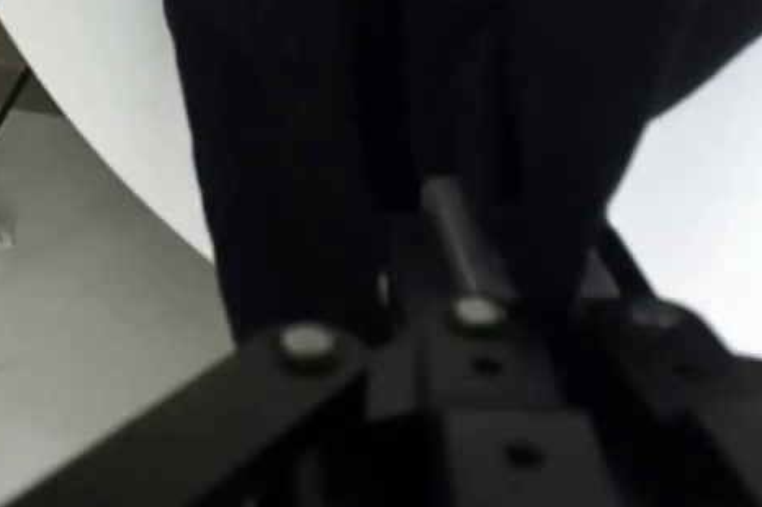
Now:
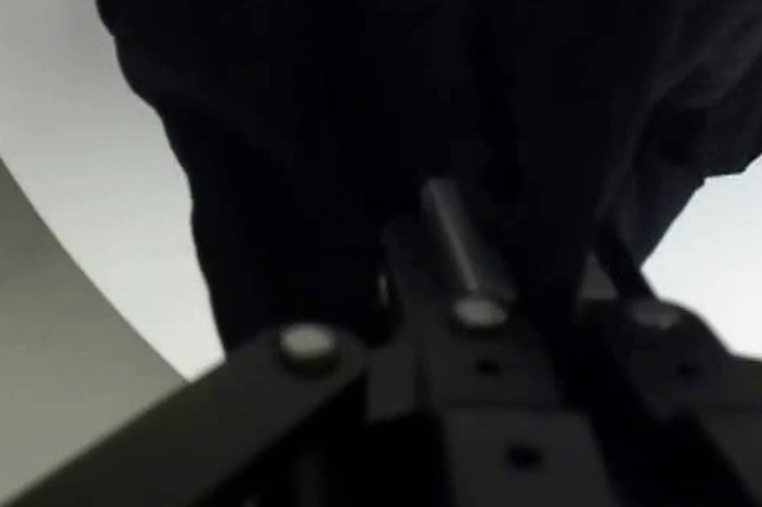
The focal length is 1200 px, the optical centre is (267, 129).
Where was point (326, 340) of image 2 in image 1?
on the gripper
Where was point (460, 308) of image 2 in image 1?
on the gripper
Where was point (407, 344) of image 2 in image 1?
on the gripper
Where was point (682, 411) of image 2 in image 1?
on the gripper
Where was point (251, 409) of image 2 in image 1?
on the gripper
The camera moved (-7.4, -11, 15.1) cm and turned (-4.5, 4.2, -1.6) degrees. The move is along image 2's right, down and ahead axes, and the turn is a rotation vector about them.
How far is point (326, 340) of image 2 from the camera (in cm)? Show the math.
Match in image 1: it moves with the camera, so can't triangulate
Depth by eye ≈ 11.9 cm
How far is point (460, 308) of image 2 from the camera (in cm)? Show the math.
Match in image 1: it moves with the camera, so can't triangulate
Depth by eye ≈ 13.1 cm
